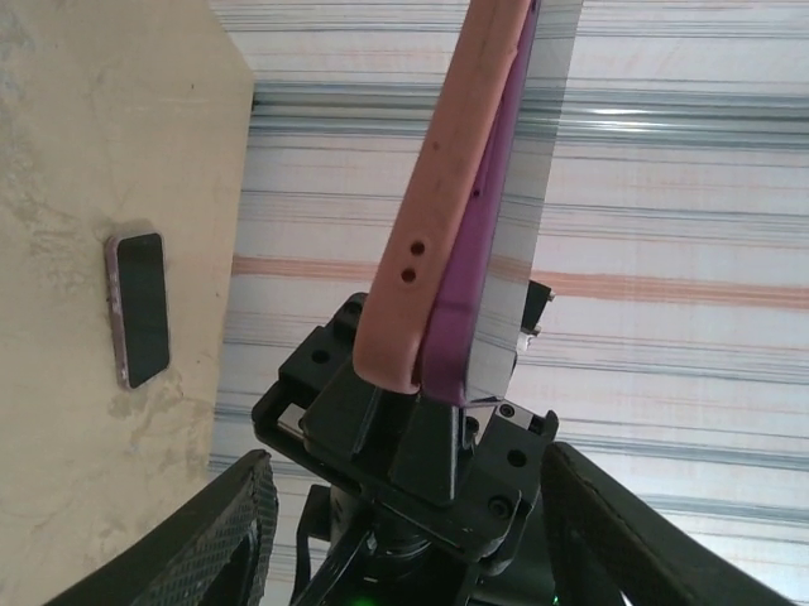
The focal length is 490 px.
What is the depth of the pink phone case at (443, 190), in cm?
8.2
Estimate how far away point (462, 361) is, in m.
0.081
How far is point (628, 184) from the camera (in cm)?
72.8
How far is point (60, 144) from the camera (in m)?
0.376
